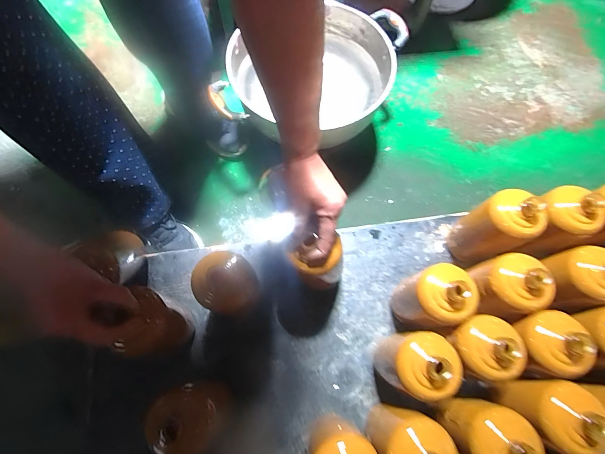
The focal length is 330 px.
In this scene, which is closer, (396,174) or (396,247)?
(396,247)

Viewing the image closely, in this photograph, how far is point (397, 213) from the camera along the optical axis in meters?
0.758

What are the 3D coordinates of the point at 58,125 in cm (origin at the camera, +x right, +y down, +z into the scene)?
(-30.5, -12.8, 40.9)

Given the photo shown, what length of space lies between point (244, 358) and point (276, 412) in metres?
0.097

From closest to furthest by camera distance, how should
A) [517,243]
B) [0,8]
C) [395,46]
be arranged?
[0,8] < [517,243] < [395,46]

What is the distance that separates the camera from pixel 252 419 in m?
0.513

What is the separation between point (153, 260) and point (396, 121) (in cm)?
66.3

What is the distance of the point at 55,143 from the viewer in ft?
1.387

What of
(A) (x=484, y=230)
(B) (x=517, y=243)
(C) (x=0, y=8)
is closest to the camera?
(C) (x=0, y=8)

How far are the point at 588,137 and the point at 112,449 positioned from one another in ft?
3.924

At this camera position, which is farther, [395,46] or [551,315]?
[395,46]

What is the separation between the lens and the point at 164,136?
852 mm

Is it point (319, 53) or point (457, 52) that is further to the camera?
point (457, 52)

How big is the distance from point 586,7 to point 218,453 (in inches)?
58.55

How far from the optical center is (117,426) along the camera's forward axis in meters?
0.508

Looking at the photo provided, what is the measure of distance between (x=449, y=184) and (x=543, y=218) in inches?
13.34

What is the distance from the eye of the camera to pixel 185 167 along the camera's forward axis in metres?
0.880

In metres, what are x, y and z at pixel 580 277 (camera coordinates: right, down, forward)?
(0.379, 0.069, 0.445)

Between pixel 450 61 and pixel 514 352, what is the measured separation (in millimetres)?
829

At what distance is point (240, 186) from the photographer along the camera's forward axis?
0.794 metres

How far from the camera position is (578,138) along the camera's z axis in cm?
80.9

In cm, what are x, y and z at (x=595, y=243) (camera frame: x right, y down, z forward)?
(42.5, 2.5, 47.3)

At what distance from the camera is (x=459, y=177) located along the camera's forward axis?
788 mm
